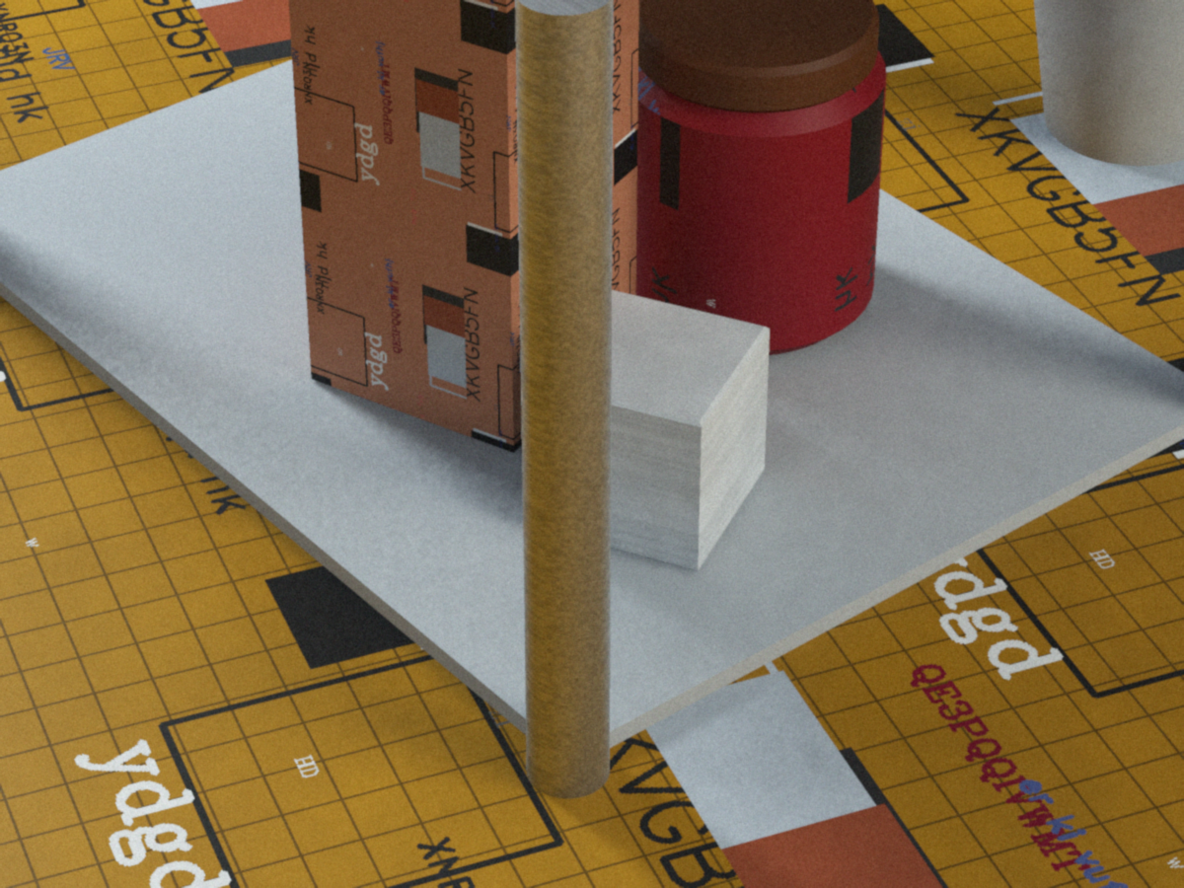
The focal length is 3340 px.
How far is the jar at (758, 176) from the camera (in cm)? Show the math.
Real size ≈ 7.2 cm
Opposite edges: (638, 175), (879, 178)
Apparent size = √((879 − 638)² + (178 − 175)²) = 241 px
Depth = focal length × real size / apparent size = 3340 × 7.2 / 241 = 99.8 cm
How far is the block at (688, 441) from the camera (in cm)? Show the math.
Real size ≈ 7.3 cm
Opposite edges: (688, 568), (690, 309)
Apparent size = √((690 − 688)² + (568 − 309)²) = 259 px
Depth = focal length × real size / apparent size = 3340 × 7.3 / 259 = 94.1 cm
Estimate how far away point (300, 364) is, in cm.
100.7
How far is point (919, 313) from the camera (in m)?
1.029
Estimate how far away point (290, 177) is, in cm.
109.3
